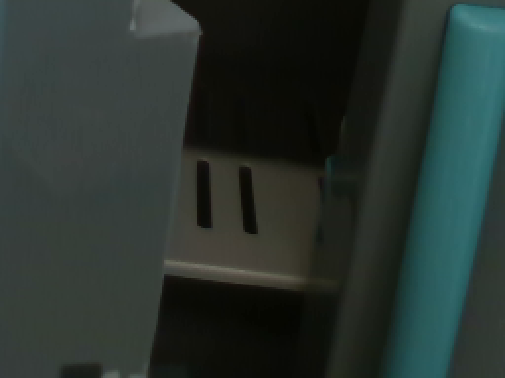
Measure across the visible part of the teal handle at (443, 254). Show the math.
Physical size ≈ 1.8 cm
Edge pixels: (408, 248), (471, 260)
Apparent size = sqrt((471 - 408)^2 + (260 - 248)^2) = 64 px
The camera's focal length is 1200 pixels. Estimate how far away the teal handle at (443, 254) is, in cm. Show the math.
Distance from the camera = focal length * physical size / apparent size = 1200 * 1.8 / 64 = 33.8 cm
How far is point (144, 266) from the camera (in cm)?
25.6
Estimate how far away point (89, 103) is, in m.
0.23
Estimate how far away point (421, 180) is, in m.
0.34
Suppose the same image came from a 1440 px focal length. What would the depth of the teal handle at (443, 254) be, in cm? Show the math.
Distance from the camera = focal length * physical size / apparent size = 1440 * 1.8 / 64 = 40.5 cm
